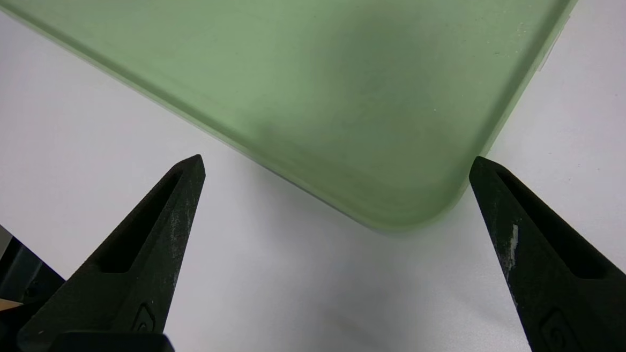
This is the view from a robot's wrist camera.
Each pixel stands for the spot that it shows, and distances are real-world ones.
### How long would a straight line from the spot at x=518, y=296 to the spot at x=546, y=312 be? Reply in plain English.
Looks like 12 mm.

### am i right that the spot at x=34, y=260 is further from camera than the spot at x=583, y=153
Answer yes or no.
yes

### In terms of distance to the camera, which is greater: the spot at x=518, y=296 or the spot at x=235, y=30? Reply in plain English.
Farther: the spot at x=235, y=30

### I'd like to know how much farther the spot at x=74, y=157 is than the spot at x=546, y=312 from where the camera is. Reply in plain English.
166 mm, approximately.

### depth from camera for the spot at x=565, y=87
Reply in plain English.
I'd estimate 174 mm.

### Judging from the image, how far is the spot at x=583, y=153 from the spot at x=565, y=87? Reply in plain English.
My estimate is 34 mm.

